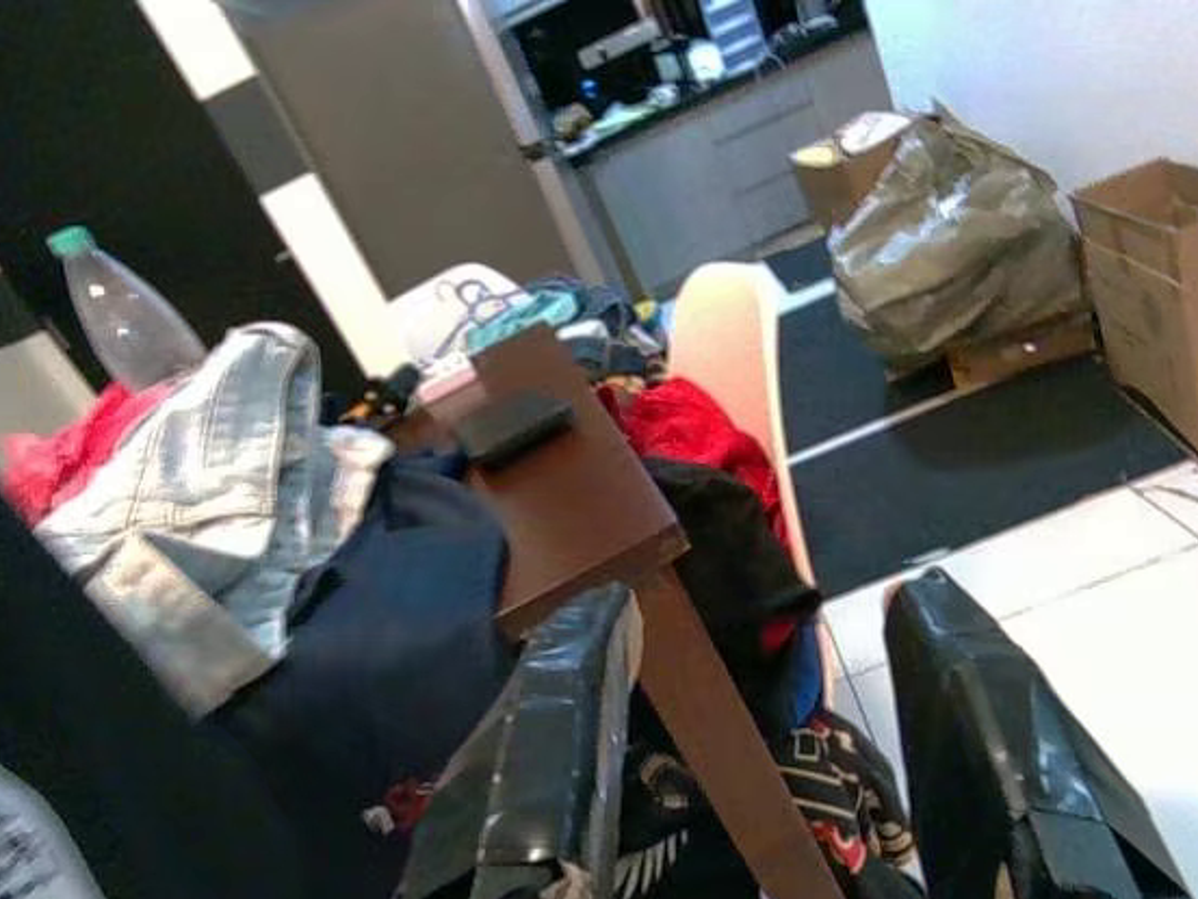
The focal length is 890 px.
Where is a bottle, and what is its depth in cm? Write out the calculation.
Position in the image: (124, 317)
Endpoints: (85, 333), (146, 281)
Span in the image = sqrt((146 - 85)^2 + (333 - 281)^2) = 80 px
True span: about 7.4 cm
Distance = focal length * true span / span in the image = 890 * 7.4 / 80 = 82.3 cm
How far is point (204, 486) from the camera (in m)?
0.48
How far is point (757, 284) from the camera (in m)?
0.61
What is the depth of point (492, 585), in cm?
40.5
